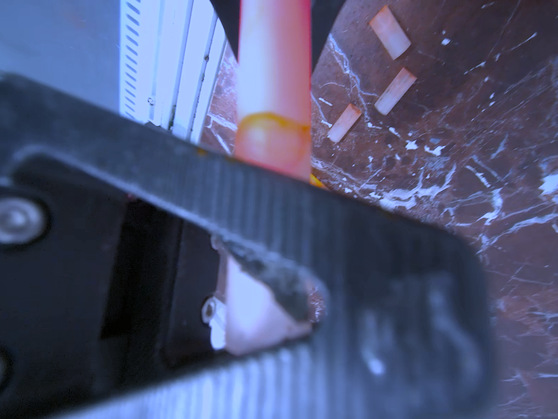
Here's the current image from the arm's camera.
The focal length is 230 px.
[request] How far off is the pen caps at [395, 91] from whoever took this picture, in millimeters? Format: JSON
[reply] {"estimate_mm": 215}
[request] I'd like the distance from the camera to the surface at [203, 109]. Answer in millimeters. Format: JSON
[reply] {"estimate_mm": 307}
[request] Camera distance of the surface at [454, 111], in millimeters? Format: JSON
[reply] {"estimate_mm": 217}
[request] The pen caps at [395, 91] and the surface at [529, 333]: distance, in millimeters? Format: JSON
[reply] {"estimate_mm": 357}
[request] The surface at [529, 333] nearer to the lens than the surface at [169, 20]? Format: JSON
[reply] {"estimate": false}
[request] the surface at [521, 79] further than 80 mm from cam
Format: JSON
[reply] {"estimate": true}
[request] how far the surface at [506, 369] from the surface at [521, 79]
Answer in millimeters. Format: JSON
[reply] {"estimate_mm": 403}
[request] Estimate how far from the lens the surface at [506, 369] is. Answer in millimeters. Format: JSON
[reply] {"estimate_mm": 366}
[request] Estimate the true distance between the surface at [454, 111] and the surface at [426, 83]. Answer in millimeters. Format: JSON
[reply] {"estimate_mm": 36}
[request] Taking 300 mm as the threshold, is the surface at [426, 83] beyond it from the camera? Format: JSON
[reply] {"estimate": false}
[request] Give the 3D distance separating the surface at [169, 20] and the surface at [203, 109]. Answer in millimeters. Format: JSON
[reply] {"estimate_mm": 91}
